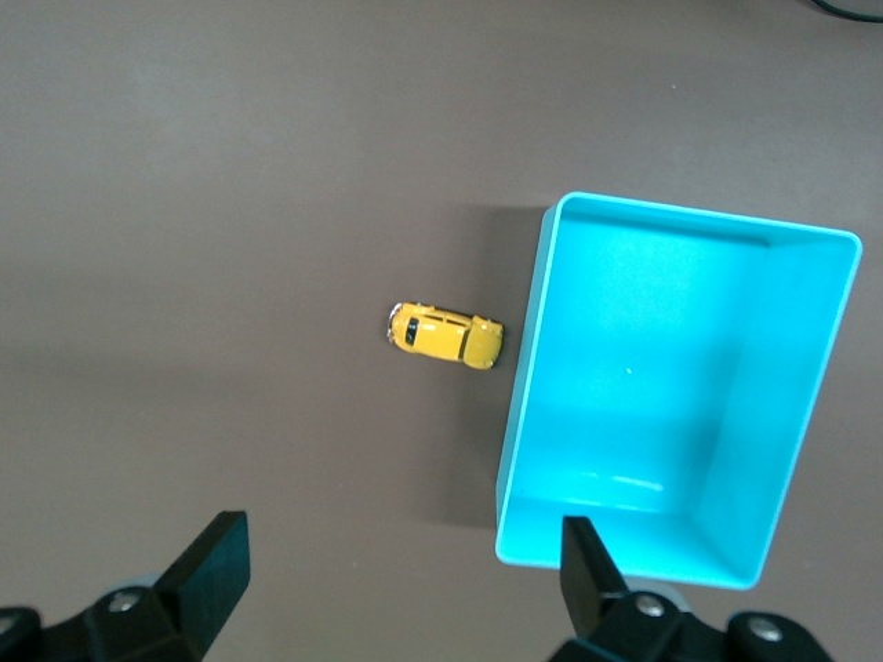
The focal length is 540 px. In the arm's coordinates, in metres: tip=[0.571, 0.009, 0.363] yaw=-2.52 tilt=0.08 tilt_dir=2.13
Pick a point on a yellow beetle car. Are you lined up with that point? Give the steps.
Yellow beetle car: pixel (433, 331)
Where the gripper would land: (430, 325)
Offset right in the image ≈ 0.003 m
Offset up in the image ≈ -0.006 m
Image right, in the arm's axes = (cos(yaw), sin(yaw)) = (cos(-2.52), sin(-2.52)) = (-0.813, -0.582)
Image up, in the arm's axes = (-sin(yaw), cos(yaw)) = (0.582, -0.813)
Move = offset right × image right + offset up × image up = 0.003 × (-0.813, -0.582) + (-0.006) × (0.582, -0.813) = (-0.006, 0.003) m
Goal = tip + move = (0.571, 0.009) + (-0.006, 0.003) = (0.565, 0.012) m
Length of the move = √((-0.006)² + 0.003²) = 0.007 m
Lined up (within 0.02 m)? 0.007 < 0.02, so yes
